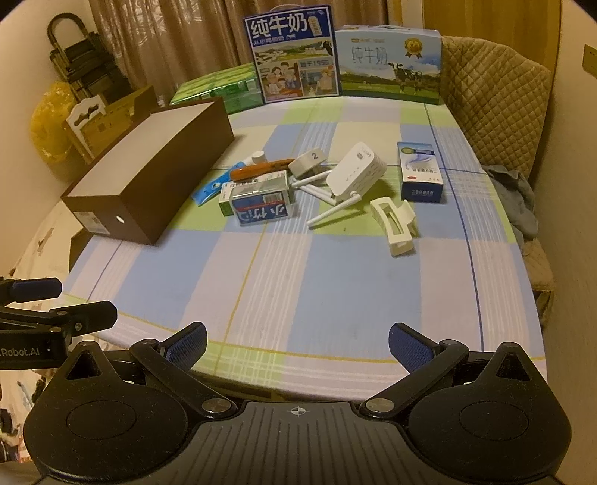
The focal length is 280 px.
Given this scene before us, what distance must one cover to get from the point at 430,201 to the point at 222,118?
1.528 feet

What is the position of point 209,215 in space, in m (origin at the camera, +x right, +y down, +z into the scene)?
(-0.155, -0.072, 0.460)

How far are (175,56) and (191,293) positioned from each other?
5.998 feet

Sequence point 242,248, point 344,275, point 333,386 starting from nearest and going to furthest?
point 333,386 → point 344,275 → point 242,248

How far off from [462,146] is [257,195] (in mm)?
441

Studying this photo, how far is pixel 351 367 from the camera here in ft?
0.90

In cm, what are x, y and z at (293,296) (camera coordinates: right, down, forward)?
(-0.7, 4.7, 33.9)

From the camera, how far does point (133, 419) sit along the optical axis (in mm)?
45

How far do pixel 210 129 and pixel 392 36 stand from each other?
0.50 meters

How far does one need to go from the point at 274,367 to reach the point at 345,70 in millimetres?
726

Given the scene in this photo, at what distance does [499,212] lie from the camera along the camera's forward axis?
0.37 metres

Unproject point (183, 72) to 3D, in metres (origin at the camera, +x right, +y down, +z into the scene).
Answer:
(-0.795, -1.257, 1.473)

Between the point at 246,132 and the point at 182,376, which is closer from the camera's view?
the point at 182,376

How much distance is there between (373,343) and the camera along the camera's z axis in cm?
28.6

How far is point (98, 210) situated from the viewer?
15.67 inches

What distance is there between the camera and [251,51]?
59.2 cm

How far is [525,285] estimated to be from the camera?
11.15 inches

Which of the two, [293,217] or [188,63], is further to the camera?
[188,63]

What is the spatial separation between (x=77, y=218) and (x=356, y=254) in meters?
0.56

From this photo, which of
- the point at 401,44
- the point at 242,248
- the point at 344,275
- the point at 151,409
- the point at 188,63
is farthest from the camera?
the point at 188,63

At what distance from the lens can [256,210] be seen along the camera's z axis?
40.8 centimetres

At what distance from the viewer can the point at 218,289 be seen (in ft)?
1.18
